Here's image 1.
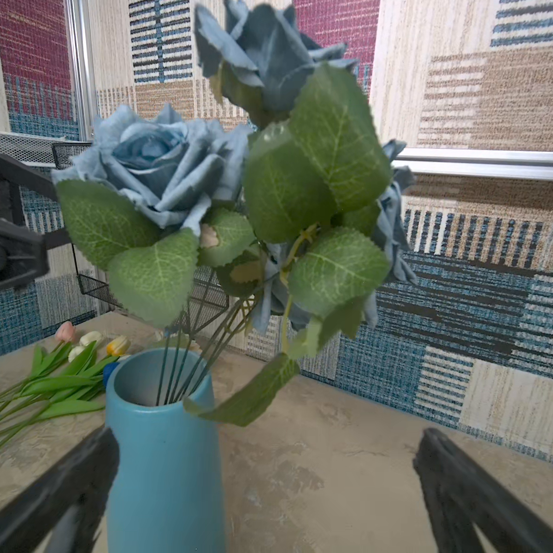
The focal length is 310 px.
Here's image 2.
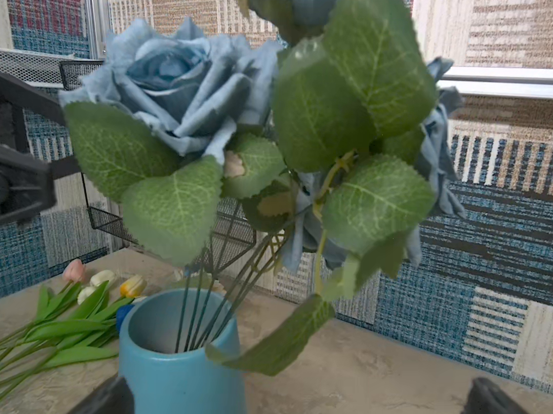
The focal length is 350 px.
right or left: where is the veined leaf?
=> Left.
